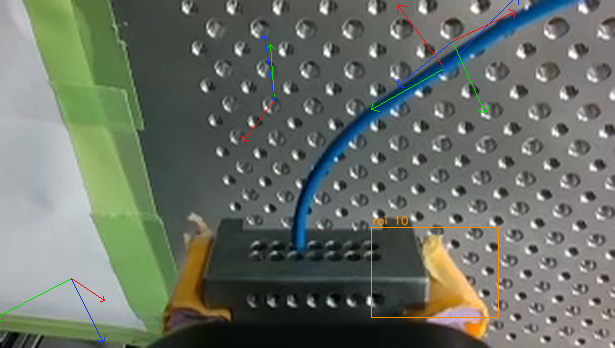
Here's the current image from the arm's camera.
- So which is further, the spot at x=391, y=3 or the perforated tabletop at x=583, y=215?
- That's the perforated tabletop at x=583, y=215.
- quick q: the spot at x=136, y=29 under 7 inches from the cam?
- No.
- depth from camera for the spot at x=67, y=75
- Maybe 11.8 inches.
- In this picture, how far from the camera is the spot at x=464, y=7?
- 9.6 inches from the camera.
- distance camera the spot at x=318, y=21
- About 10.1 inches from the camera.
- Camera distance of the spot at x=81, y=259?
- Its depth is about 15.8 inches.
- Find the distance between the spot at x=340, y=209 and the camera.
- I'd say 13.2 inches.
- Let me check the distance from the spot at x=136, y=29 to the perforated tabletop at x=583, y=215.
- About 9.2 inches, straight-line.
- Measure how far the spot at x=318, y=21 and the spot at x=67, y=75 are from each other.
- Roughly 5.1 inches in a straight line.
